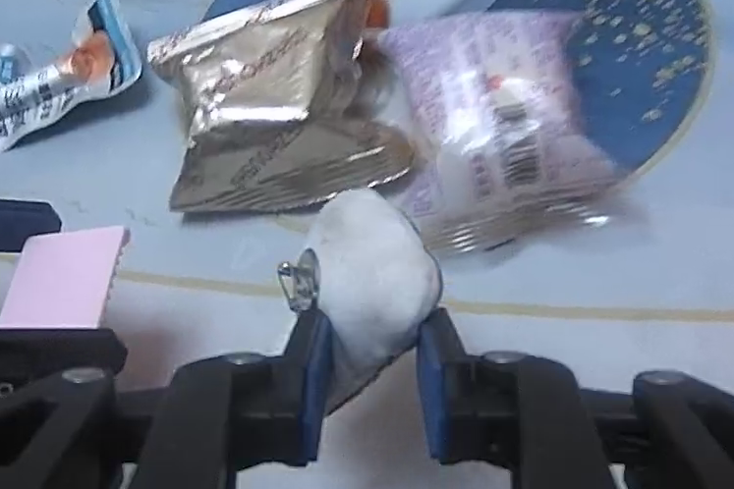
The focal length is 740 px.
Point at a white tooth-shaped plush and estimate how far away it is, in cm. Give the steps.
Location: (378, 274)
Endpoints: (364, 190), (388, 363)
Span in the image = √((388 - 364)² + (363 - 190)²) = 175 px
Physical span ≈ 3.6 cm
Depth = focal length × physical span / span in the image = 740 × 3.6 / 175 = 15.2 cm
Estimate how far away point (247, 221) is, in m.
0.281
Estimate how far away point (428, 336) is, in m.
0.126
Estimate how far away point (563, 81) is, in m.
0.243
